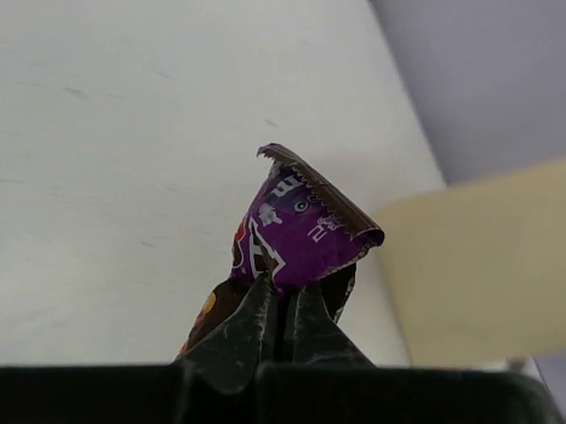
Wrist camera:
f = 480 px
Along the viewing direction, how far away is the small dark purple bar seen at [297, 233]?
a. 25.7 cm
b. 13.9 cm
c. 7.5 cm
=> b
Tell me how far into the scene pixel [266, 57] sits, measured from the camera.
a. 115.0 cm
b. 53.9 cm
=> b
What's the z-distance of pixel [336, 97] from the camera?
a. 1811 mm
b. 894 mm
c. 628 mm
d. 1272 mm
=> c
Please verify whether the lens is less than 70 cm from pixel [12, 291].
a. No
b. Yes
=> b
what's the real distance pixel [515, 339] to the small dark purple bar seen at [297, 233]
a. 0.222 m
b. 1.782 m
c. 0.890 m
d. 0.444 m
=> d
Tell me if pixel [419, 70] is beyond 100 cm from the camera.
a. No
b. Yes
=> a
